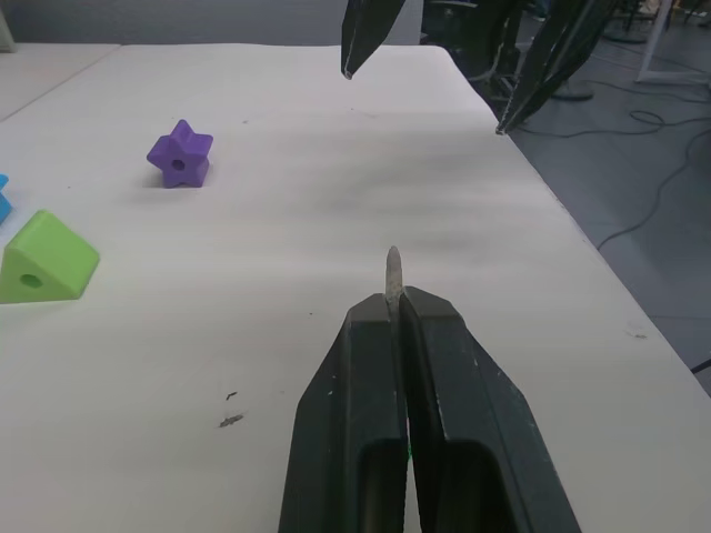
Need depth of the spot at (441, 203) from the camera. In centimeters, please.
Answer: 25.3
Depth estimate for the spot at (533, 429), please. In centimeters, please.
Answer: 6.2
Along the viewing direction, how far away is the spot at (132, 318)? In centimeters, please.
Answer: 18.0
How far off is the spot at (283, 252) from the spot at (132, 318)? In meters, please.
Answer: 0.072
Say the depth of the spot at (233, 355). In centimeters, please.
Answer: 16.5
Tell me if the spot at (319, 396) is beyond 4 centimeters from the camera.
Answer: yes
